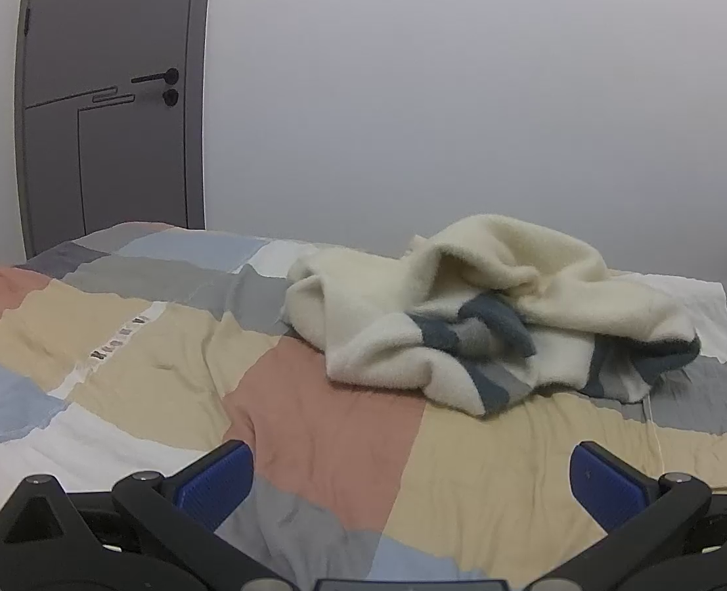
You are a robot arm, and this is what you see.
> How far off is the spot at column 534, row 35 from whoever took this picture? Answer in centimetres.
109.4 cm
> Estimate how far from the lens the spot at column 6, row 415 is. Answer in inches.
14.2 in
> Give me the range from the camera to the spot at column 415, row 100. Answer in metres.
1.227 m
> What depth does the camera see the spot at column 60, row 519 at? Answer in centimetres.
7.1 cm
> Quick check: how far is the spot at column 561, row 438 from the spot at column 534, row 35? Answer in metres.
1.086 m
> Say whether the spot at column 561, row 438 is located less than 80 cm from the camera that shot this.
Yep
